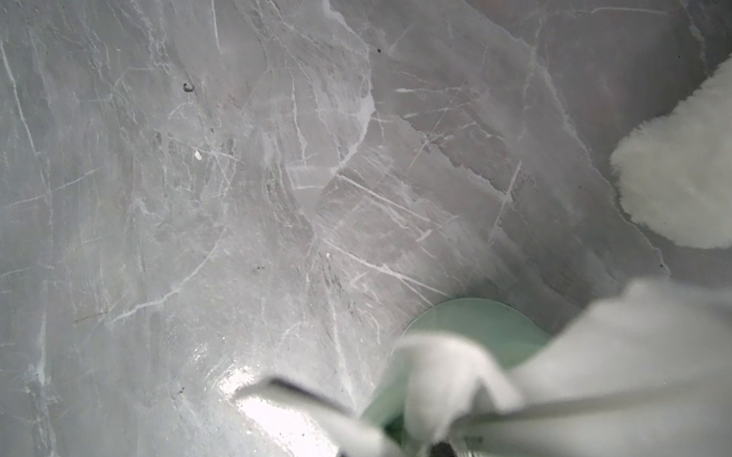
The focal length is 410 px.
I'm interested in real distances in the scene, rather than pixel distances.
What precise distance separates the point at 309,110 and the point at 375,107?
0.043m

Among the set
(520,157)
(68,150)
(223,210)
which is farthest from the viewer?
(68,150)

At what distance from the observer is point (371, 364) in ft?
0.816

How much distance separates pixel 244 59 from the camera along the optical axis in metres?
0.276

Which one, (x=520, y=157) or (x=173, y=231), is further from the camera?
(x=173, y=231)

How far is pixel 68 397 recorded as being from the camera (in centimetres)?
28.0

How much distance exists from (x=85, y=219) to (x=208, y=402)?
0.465ft

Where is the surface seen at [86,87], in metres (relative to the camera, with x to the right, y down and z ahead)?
(-0.191, -0.090, 0.294)

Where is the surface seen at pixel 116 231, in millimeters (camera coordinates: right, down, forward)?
(-165, 2, 283)

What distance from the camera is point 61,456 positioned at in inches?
10.95

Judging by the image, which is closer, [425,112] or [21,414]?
[425,112]

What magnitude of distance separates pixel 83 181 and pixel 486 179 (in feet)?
0.874

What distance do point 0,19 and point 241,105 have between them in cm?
19.4

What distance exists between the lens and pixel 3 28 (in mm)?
308

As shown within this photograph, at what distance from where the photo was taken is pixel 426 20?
0.257 m

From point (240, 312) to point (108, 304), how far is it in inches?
3.63

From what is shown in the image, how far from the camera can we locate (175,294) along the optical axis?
27.3 cm

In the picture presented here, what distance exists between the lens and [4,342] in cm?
29.1

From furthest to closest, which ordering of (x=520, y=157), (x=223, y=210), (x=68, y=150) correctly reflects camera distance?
(x=68, y=150)
(x=223, y=210)
(x=520, y=157)

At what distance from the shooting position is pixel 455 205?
0.810 ft

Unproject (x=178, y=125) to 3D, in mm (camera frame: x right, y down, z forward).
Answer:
(-123, -64, 281)

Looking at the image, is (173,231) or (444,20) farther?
(173,231)

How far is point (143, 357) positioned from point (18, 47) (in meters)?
0.224
